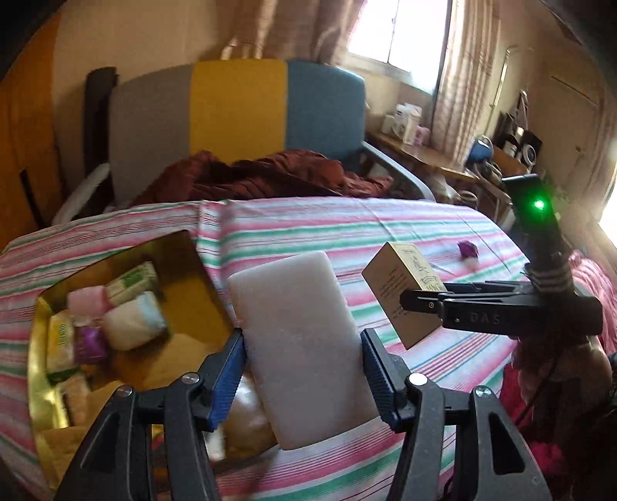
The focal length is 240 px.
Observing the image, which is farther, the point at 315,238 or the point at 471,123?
the point at 471,123

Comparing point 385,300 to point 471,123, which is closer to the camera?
point 385,300

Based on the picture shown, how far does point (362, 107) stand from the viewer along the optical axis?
867 mm

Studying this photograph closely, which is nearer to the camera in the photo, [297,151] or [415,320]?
[415,320]

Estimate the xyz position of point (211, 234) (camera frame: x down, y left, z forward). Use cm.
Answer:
(-5.9, 15.5, 37.8)

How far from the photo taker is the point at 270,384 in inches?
3.98

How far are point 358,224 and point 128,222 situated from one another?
1.502 ft

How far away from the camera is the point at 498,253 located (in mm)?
488

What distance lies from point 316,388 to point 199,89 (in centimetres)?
99.7

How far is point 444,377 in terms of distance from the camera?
0.24 m

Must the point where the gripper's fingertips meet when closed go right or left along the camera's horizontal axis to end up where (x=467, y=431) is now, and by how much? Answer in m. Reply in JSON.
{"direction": "right", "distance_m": 0.054}

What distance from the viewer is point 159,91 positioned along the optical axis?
0.59 meters

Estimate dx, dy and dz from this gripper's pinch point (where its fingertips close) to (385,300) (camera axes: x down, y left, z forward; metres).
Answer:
(-0.003, -0.082, 0.097)

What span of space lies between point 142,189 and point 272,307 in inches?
39.06

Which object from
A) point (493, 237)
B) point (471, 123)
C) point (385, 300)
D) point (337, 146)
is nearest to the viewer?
point (385, 300)

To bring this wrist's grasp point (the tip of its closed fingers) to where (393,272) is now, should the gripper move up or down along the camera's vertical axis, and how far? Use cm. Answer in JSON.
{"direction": "up", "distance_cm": 3.2}

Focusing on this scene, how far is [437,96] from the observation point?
104.5 cm

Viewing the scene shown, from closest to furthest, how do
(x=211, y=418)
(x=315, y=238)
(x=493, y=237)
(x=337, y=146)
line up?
(x=211, y=418)
(x=315, y=238)
(x=493, y=237)
(x=337, y=146)

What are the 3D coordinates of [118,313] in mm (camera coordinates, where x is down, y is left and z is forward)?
(48, 200, 197)

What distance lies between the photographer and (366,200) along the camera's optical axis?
20.98 inches

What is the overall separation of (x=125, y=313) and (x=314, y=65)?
3.507 feet

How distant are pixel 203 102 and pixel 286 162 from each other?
0.50 meters

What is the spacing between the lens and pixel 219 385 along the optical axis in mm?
74

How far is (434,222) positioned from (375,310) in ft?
1.20

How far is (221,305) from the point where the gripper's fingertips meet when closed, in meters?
0.12

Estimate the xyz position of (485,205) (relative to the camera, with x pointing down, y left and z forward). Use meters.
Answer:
(-0.556, -1.591, 1.571)

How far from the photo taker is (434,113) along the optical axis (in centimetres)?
113.8
